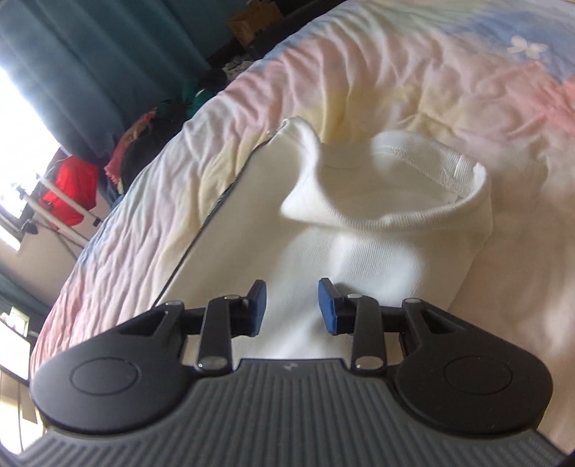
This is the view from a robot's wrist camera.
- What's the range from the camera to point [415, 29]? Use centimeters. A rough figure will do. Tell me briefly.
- Relative to the camera, point [415, 29] sits at a depth of 33 centimeters.
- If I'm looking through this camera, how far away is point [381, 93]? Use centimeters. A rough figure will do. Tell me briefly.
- Along the camera's viewing axis, point [381, 93] is 29 centimeters out.
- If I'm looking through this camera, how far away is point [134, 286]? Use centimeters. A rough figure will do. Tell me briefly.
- The range from the camera to point [134, 286] is 32 centimeters.
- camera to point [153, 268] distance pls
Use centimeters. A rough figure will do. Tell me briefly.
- Seen from the camera, point [153, 268] lies at a depth of 31 centimeters.
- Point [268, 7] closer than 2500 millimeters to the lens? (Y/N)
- Y
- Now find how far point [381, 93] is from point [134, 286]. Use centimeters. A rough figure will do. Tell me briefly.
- A straight line from point [134, 286] to point [381, 93] would be 41 centimeters long.
